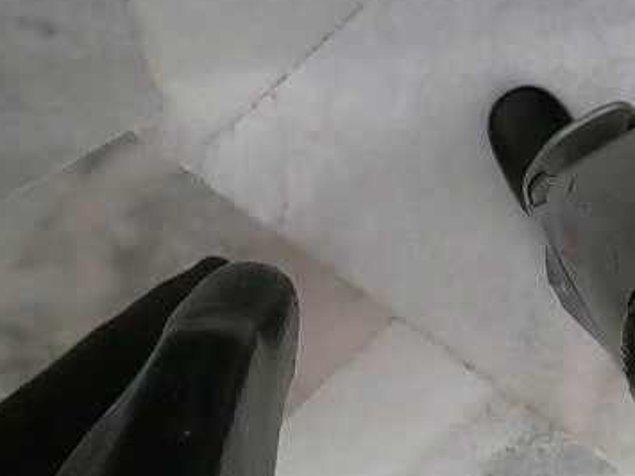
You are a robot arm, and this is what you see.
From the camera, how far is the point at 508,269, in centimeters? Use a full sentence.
In camera coordinates, the point at 508,269 has a depth of 62.2 cm.
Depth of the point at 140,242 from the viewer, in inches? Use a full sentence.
Seen from the camera, the point at 140,242 lies at a depth of 27.5 in.
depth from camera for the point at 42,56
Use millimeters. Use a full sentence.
In camera coordinates, the point at 42,56 has a depth of 684 mm.
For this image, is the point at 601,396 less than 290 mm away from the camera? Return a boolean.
False
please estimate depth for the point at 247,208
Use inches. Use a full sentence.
From where the picture was taken, the point at 247,208 is about 26.3 in away.
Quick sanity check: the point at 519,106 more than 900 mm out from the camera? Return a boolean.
False
